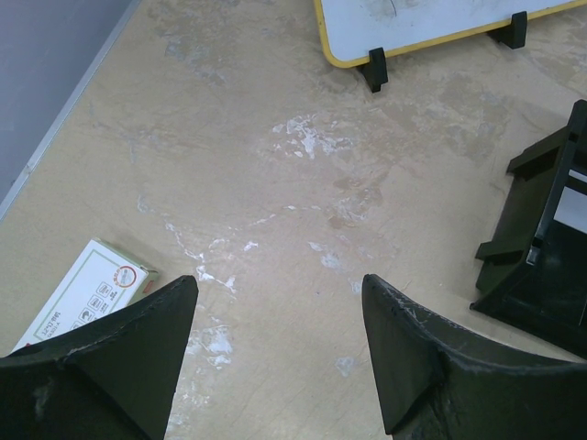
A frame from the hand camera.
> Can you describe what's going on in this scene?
Two dark gripper fingers reach over a worn, beige-brown surface marked with pale scuffs. A white box with red markings lies at the lower left, a black rack-like object stands at the right, and a white panel with a yellow edge and black supports is at the top. A grey-blue area lies beyond the edge of the surface at the upper left.
> If the hand keeps moving straight where it points, how far until the fingertips are level with the white-and-red little box located at (x=87, y=293)?
around 6.7 cm
> Lateral offset, tool tip to the white-and-red little box located at (x=87, y=293)?
left 15.9 cm
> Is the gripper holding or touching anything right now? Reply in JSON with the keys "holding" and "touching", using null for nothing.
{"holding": null, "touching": null}
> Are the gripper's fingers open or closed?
The gripper's fingers are open, with a clear gap between them.
